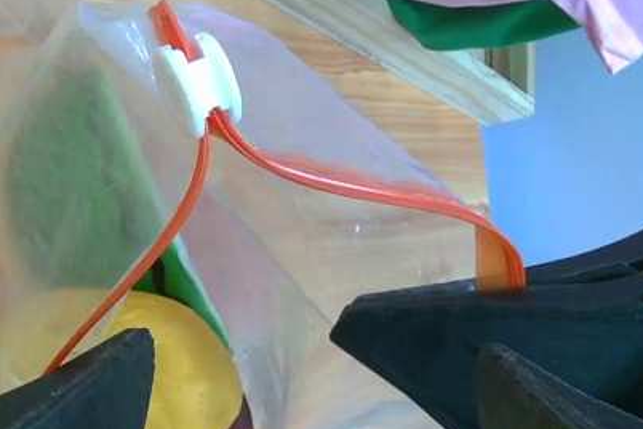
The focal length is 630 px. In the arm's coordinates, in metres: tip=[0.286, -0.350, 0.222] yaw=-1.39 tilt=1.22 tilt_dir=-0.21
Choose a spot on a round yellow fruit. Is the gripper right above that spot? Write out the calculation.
Round yellow fruit: pixel (179, 384)
Going straight down, the gripper lands at: (2, 362)
Gap right in the image ≈ 0.023 m
Gap up in the image ≈ -0.008 m
Image right, in the arm's axes = (cos(yaw), sin(yaw)) = (cos(-1.39), sin(-1.39)) = (0.180, -0.984)
Image up, in the arm's axes = (-sin(yaw), cos(yaw)) = (0.984, 0.180)
Move = gap right × image right + gap up × image up = 0.023 × (0.180, -0.984) + (-0.008) × (0.984, 0.180) = (-0.004, -0.024) m
New position = tip + move = (0.286, -0.350) + (-0.004, -0.024) = (0.282, -0.374) m
Distance to move = √((-0.004)² + (-0.024)²) = 0.024 m
Lined up (within 0.02 m)? 0.024 ≥ 0.02, so no
